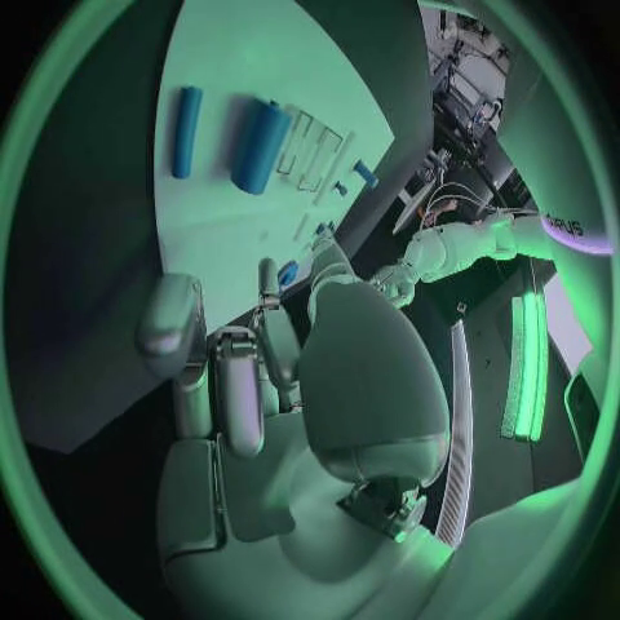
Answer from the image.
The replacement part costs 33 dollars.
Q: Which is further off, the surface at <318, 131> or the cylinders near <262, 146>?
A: the surface at <318, 131>
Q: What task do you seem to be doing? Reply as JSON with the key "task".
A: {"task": "handling or sorting the blue parts on the table, though the exact goal isn't clear"}
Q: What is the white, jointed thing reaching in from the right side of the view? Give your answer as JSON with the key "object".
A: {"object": "robot arm"}
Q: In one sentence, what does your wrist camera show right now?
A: A greenish, round fisheye view shows a robotic hand in the foreground, a pale tabletop holding several blue objects, and a white robot arm off to the right.
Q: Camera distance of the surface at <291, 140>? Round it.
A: 0.14 m
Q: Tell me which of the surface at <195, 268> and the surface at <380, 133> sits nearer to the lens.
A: the surface at <195, 268>
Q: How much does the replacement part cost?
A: 33 dollars
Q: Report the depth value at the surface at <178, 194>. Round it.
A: 0.11 m
